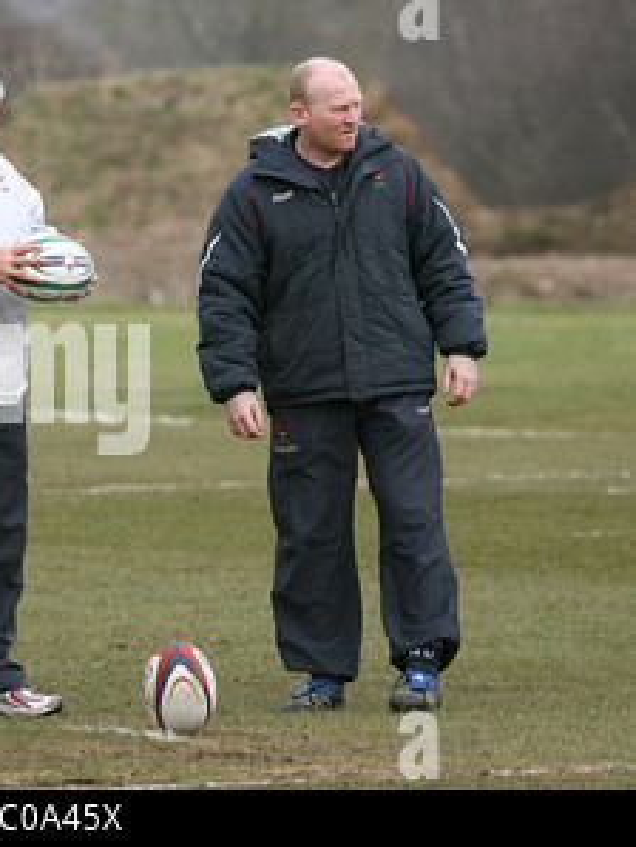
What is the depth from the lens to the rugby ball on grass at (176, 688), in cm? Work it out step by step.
Edge pixels: (180, 642), (180, 735)
Real size across the view ≈ 31.1 cm
Apparent size = 735 - 642 = 93 px
Focal length ≈ 4870 px
Distance = focal length * real size / apparent size = 4870 * 31.1 / 93 = 1628.6 cm
